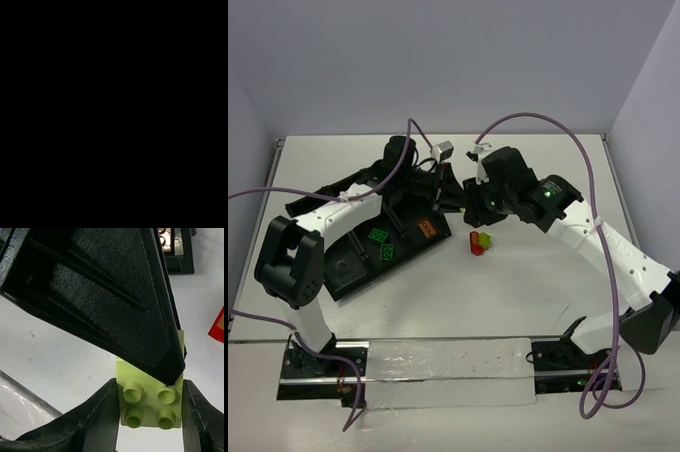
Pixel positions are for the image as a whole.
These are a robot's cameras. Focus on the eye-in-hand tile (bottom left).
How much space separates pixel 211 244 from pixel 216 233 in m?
0.015

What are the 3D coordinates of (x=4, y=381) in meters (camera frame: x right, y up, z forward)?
(-0.173, -0.068, 0.487)

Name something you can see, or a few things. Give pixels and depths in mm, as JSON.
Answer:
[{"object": "yellow-green brick", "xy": [149, 406], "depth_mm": 135}]

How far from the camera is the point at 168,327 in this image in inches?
4.57

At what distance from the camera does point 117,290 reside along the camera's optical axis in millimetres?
115

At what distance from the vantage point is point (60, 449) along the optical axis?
64 mm

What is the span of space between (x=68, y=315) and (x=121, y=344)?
25 mm

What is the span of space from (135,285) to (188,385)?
0.171 feet

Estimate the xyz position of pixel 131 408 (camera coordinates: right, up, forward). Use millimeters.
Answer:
(10, -34, 138)

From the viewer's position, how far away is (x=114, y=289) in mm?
114

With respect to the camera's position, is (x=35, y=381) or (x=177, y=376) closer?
(x=177, y=376)

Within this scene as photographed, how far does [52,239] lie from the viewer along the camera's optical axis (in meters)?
0.110

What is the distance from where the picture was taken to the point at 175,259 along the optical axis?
32.3 cm

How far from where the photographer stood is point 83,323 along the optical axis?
0.403 feet

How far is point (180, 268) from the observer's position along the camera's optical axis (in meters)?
0.330

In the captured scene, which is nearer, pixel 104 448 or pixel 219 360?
pixel 104 448

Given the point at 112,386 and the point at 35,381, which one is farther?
the point at 35,381

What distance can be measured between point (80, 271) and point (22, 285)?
22 mm
